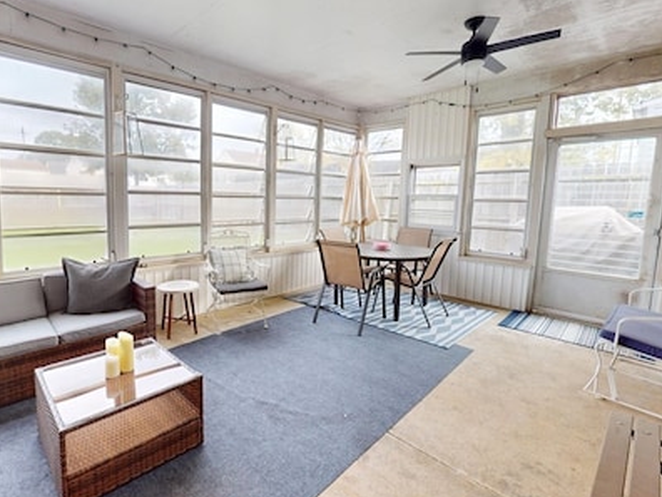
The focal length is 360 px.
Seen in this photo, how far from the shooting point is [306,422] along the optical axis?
7.37ft

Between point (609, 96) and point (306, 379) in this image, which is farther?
point (609, 96)

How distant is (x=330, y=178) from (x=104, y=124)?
11.0ft

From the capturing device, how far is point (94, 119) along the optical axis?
2.86 m

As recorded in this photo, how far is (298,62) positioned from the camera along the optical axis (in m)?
3.91

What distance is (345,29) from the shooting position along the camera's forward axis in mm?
3188

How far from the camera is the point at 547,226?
480 cm

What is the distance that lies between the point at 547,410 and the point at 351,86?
3983mm

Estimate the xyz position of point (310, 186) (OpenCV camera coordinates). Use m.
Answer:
(-0.39, -0.93, 5.31)

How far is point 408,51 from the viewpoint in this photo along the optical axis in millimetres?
3703

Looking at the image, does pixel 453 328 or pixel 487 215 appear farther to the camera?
pixel 487 215

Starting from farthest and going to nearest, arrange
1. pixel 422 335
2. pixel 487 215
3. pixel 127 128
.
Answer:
1. pixel 487 215
2. pixel 422 335
3. pixel 127 128

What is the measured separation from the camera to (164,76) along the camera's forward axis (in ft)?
10.7

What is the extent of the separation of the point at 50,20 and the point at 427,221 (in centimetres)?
494

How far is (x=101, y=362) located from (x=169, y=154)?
231 centimetres

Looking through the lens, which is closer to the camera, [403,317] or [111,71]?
[111,71]

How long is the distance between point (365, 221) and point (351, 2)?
112 inches

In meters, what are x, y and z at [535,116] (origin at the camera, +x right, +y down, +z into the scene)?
(2.29, -1.57, 4.67)

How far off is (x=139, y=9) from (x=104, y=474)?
3.22 meters

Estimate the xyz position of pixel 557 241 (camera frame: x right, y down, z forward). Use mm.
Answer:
(2538, -99, 4798)

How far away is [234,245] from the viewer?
428 centimetres

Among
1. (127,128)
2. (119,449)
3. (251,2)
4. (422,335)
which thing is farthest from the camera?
(422,335)

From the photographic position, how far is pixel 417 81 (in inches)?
183
